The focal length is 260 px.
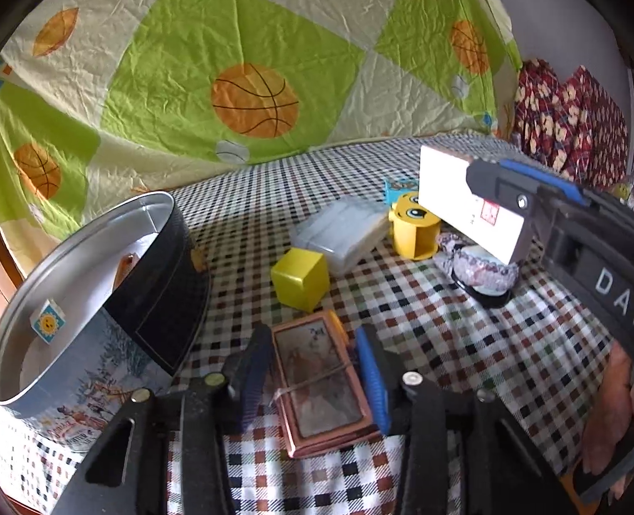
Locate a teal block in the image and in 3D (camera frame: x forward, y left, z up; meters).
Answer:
(399, 186), at (0.227, -0.078, 0.068)

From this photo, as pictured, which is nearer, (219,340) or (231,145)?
(219,340)

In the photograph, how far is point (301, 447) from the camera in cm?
8.0

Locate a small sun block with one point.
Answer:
(48, 321)

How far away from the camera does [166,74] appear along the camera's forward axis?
0.301 metres

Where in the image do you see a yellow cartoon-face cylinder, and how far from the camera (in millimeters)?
(413,232), 174 millimeters

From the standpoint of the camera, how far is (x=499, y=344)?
113 mm

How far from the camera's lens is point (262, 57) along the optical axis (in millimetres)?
340

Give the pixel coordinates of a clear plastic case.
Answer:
[341, 232]

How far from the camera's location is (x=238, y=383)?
7.4 centimetres

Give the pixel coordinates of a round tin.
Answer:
[71, 249]

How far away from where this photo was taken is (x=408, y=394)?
0.222 feet

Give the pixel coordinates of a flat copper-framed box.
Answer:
(316,378)

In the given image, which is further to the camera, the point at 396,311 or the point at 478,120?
the point at 478,120

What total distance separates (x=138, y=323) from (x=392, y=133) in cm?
56.6

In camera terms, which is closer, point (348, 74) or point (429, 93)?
point (348, 74)

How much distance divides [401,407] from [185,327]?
0.133 m

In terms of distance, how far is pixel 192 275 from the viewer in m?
0.163

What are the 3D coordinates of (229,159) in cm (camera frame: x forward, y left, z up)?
(45.8, 17.2, 19.5)

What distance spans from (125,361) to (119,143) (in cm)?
47.4

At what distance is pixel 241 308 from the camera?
0.171m

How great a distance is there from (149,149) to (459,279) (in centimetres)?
52.8

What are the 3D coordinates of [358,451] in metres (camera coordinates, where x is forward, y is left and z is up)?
(0.087, -0.019, -0.085)
